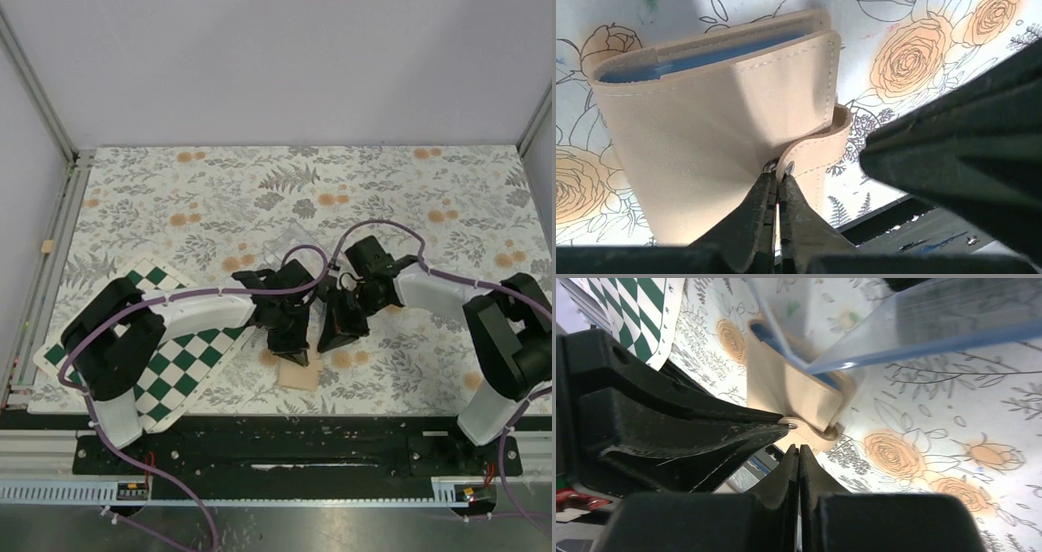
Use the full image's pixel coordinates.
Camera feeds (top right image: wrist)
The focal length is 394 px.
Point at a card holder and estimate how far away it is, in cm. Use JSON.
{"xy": [703, 128], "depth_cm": 12.0}
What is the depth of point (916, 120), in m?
0.105
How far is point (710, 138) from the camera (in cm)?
12.3
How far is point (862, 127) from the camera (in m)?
0.182
